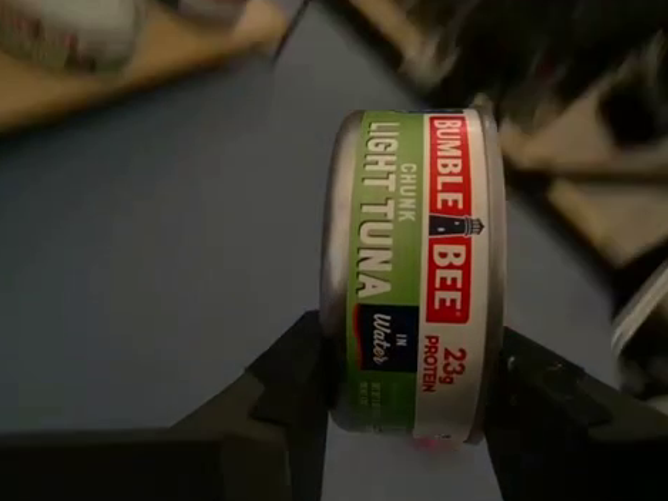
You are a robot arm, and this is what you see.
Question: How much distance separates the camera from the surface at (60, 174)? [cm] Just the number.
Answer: 28.2

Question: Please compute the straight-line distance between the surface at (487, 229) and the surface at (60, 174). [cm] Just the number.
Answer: 27.9

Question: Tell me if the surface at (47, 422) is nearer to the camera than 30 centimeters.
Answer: yes

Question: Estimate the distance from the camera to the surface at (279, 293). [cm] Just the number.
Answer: 32.4

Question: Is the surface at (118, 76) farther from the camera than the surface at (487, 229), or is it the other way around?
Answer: surface at (118, 76)

